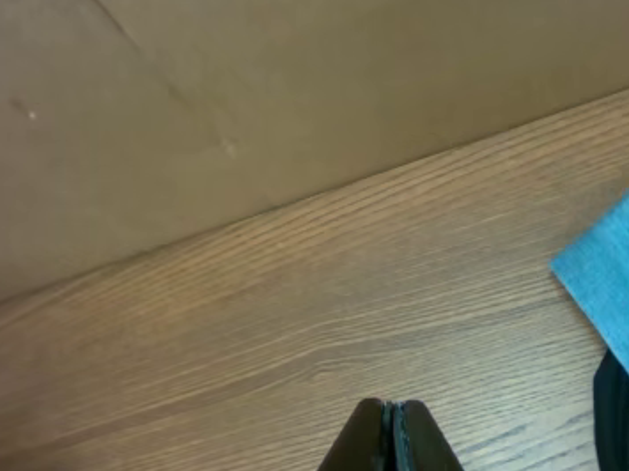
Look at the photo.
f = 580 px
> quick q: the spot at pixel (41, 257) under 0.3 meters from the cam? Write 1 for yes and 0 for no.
0
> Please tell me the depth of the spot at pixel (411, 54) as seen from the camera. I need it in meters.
0.435 meters
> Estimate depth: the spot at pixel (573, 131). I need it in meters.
0.494 meters
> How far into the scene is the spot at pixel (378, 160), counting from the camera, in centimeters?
54.2 centimeters
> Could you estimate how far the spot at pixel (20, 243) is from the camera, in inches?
22.9 inches
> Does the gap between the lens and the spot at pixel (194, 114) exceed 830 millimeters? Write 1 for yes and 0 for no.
0
